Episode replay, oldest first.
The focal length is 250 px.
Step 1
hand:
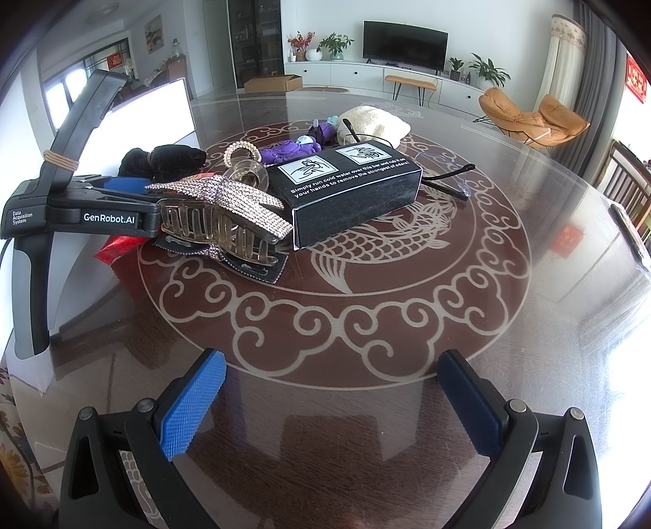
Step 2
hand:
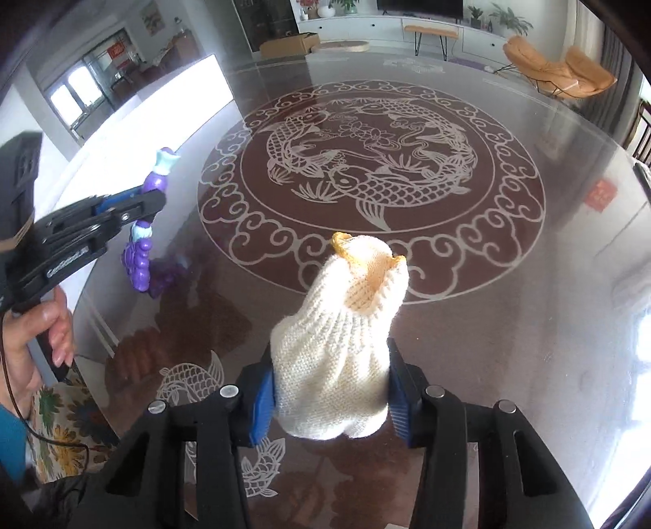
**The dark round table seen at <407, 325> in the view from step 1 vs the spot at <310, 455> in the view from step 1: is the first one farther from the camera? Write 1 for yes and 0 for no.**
1

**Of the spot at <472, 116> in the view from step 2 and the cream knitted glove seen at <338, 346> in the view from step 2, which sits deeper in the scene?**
The spot at <472, 116> in the view from step 2.

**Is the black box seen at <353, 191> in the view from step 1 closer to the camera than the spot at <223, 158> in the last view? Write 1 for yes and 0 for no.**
1

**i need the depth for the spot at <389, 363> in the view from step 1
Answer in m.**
0.114 m.

